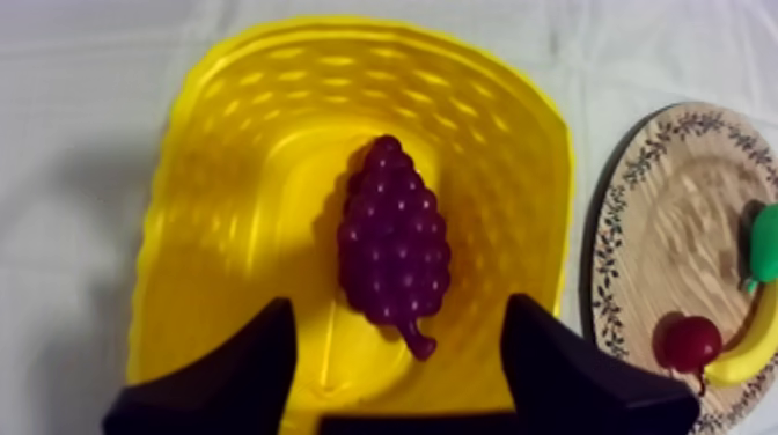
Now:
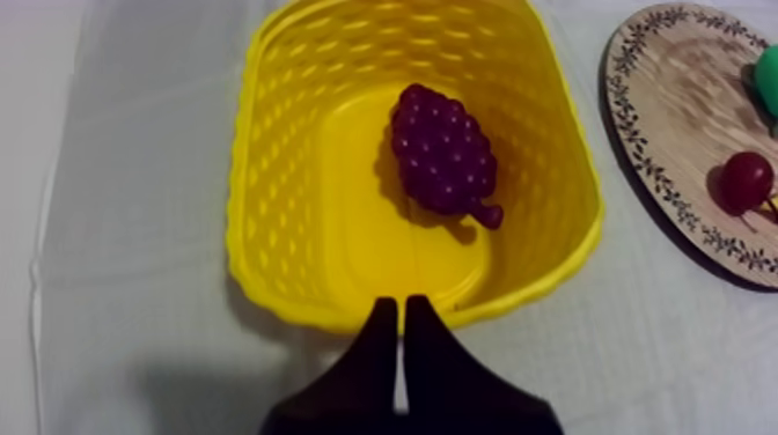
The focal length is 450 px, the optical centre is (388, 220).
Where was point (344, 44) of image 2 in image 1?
[315, 75]
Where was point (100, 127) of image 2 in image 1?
[19, 59]
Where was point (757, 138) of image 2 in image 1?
[725, 288]
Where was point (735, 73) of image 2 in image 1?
[738, 208]
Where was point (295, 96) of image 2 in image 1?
[238, 125]
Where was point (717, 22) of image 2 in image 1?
[747, 143]
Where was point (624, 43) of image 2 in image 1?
[645, 144]
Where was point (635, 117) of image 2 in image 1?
[618, 243]
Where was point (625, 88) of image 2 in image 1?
[623, 204]
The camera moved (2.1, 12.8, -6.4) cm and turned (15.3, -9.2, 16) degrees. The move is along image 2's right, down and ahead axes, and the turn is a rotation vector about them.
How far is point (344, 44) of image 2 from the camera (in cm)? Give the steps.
In image 1: (315, 75)
Lens distortion: too large to triangulate
Depth ≈ 32.5 cm
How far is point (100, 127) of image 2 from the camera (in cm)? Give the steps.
In image 1: (19, 59)
Lens distortion: too large to triangulate
Depth ≈ 40.1 cm
